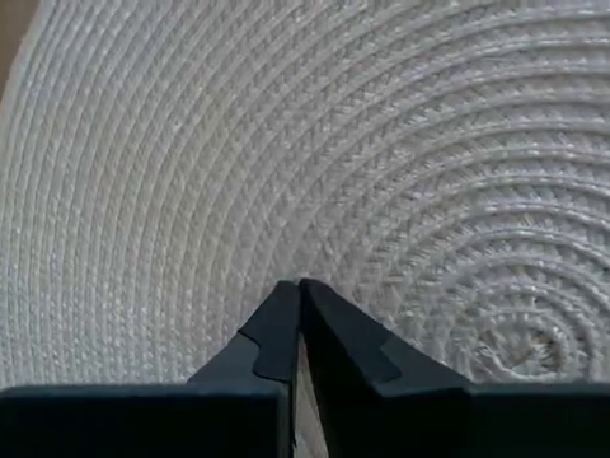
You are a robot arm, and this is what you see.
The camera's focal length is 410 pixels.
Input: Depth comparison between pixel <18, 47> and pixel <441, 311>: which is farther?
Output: pixel <18, 47>
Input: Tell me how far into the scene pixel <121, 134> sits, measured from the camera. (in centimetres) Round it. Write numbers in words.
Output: thirteen centimetres
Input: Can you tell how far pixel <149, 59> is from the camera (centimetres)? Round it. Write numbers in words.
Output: twelve centimetres
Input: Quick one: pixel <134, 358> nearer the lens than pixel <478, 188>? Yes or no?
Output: no
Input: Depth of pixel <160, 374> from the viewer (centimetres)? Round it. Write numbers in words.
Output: twelve centimetres
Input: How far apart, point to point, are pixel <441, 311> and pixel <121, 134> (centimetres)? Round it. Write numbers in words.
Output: eleven centimetres
